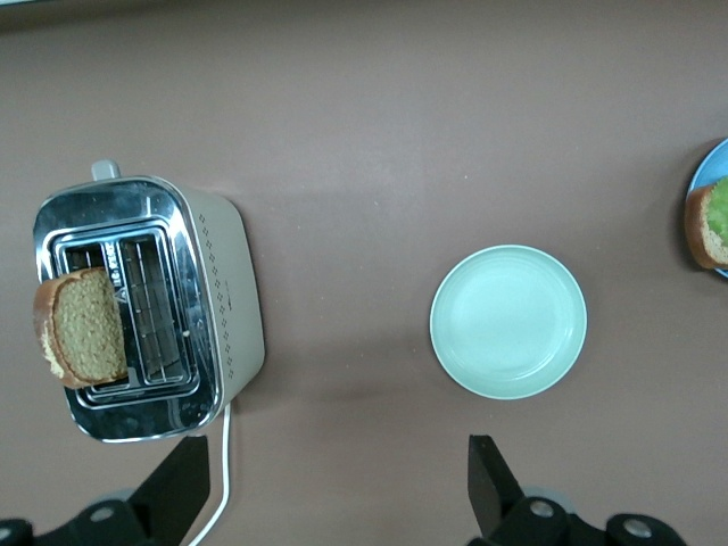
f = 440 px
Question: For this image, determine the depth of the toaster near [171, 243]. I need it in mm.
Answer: 404 millimetres

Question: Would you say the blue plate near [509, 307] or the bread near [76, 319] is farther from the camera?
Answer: the blue plate

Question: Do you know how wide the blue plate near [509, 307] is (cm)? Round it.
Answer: 20 centimetres

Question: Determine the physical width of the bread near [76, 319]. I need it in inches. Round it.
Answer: 3 inches

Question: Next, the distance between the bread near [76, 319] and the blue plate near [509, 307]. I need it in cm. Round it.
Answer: 48 centimetres

